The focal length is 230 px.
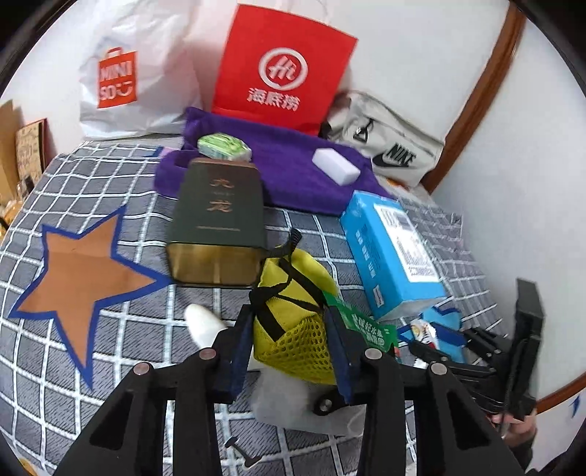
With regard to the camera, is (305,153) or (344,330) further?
(305,153)

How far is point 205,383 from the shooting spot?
63 mm

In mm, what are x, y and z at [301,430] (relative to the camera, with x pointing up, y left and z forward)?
(-137, -9, 137)

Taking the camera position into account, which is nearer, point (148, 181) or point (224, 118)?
point (148, 181)

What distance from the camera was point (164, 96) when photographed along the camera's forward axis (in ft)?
0.823

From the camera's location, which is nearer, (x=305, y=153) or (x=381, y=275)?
(x=381, y=275)

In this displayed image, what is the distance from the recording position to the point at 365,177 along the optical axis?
388 millimetres

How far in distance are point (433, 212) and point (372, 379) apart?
0.570 meters

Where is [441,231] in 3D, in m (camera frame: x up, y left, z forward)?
(0.054, -0.356, 0.441)

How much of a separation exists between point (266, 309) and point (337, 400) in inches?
3.96

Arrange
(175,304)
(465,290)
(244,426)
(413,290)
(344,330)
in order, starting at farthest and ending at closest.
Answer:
(465,290) > (413,290) > (175,304) > (244,426) > (344,330)

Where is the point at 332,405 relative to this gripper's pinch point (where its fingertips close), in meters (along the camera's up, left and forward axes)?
(-0.082, -0.034, 0.014)

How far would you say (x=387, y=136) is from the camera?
0.419m

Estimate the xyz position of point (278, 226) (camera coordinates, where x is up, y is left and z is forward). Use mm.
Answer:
(34, 13, 271)

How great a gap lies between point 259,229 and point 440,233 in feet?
1.483

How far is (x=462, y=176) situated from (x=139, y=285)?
86.0 centimetres

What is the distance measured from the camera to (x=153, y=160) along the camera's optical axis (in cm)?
27.4

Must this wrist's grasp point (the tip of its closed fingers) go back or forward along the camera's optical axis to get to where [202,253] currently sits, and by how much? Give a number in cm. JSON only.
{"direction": "forward", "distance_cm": 2.8}

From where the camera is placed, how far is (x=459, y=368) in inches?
6.00

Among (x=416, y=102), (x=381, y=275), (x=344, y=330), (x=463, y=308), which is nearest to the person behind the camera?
(x=344, y=330)

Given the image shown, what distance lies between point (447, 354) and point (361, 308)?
0.381 ft

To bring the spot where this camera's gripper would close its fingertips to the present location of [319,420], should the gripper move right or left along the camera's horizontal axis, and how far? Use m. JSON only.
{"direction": "right", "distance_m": 0.024}

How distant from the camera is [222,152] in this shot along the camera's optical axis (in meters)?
0.291

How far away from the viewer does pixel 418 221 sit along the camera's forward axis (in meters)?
0.425

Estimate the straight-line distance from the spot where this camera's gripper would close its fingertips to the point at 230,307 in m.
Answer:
0.080

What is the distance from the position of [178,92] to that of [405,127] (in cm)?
48.1

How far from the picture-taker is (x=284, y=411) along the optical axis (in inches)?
5.48
